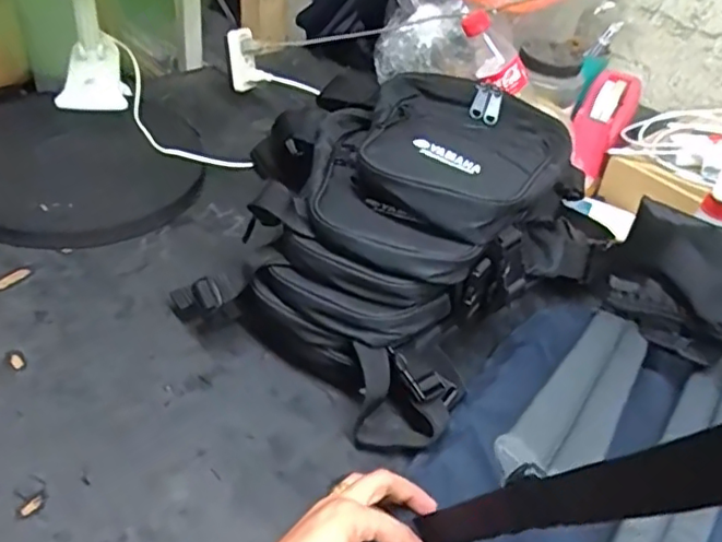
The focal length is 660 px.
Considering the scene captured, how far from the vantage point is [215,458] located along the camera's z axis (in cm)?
50.5

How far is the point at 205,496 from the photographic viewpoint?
478mm

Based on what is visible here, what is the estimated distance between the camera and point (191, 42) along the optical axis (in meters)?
1.437

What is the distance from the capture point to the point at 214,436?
520 millimetres

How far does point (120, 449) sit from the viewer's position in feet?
1.652

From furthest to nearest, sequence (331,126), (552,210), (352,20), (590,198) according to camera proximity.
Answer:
(352,20)
(590,198)
(552,210)
(331,126)

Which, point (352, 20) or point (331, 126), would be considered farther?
point (352, 20)

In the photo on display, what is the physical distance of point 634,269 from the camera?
0.679m

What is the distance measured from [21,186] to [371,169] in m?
0.420

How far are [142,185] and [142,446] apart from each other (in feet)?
1.141

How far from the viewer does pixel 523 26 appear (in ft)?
2.915

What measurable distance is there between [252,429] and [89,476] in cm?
12.3

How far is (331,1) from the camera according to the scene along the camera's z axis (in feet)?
3.381

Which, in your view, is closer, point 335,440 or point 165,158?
point 335,440

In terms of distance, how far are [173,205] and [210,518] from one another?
379 millimetres

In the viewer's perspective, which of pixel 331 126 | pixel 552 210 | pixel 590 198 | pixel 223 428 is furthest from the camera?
pixel 590 198

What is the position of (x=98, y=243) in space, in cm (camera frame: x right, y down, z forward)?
(-27.1, -2.9, 68.4)

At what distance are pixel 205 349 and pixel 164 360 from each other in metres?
0.037

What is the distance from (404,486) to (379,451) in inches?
2.62

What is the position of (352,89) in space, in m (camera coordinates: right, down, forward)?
(-0.011, -0.220, 0.801)

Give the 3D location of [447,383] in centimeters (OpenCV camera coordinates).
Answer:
(7.2, 9.3, 55.1)

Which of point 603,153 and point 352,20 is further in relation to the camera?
point 352,20

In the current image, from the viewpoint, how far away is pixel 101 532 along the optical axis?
0.449 meters
